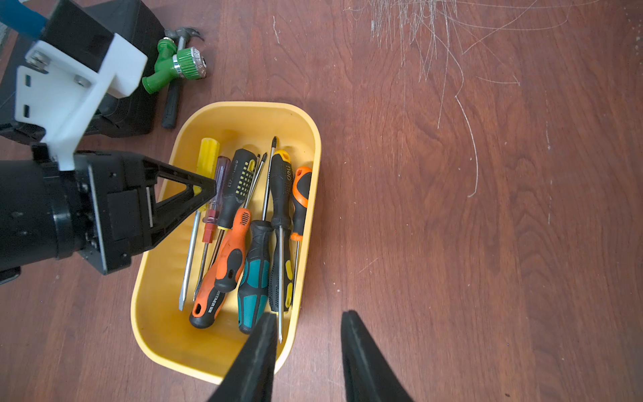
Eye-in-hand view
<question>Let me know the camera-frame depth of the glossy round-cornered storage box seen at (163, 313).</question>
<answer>Roughly 23.9 cm</answer>
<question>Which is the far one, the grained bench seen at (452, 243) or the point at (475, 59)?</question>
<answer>The point at (475, 59)</answer>
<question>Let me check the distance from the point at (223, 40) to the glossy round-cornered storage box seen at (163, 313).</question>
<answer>Roughly 36.9 cm</answer>
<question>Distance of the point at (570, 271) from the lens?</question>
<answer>Roughly 21.6 cm</answer>
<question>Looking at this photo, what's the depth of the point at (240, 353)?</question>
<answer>Roughly 7.2 cm</answer>
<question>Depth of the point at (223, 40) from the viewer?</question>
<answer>Roughly 35.9 cm</answer>
